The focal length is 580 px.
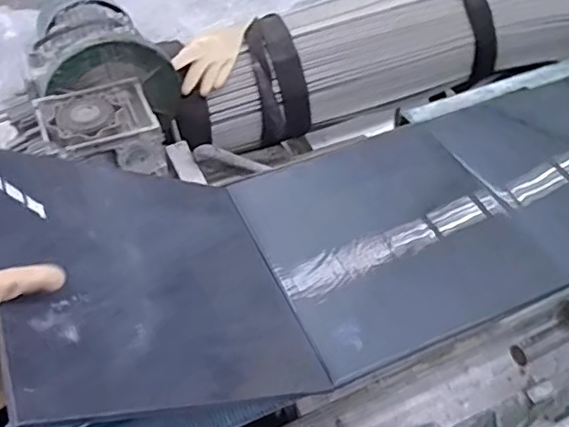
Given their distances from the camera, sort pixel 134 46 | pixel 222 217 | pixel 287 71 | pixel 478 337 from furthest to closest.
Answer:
pixel 287 71, pixel 134 46, pixel 222 217, pixel 478 337

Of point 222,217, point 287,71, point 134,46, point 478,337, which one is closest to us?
point 478,337

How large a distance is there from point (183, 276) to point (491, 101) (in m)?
0.550

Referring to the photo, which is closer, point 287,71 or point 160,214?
point 160,214

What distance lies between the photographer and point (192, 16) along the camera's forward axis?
231.2 cm

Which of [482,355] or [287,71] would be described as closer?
[482,355]

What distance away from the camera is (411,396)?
0.746 meters

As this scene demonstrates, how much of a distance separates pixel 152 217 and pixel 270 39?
54.8 cm

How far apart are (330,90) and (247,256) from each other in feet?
1.673

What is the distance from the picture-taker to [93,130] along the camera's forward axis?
0.740 meters

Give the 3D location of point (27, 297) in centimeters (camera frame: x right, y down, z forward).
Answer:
(-20.5, 6.7, 46.2)

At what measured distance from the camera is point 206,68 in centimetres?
104.4

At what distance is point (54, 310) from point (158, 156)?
353mm

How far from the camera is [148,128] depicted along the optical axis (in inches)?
29.71

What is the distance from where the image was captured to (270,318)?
0.612 m

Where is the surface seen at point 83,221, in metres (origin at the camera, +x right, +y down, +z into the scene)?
(-0.197, 0.007, 0.569)

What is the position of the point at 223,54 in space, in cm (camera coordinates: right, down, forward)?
(-11.1, -28.8, 105.9)

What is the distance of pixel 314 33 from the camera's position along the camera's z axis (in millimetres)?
1093

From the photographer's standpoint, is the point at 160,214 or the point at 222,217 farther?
the point at 222,217

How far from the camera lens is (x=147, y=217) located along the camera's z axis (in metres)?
0.633

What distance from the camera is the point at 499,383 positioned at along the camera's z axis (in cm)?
75.5

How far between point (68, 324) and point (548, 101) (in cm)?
76.2

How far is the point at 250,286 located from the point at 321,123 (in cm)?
59.3
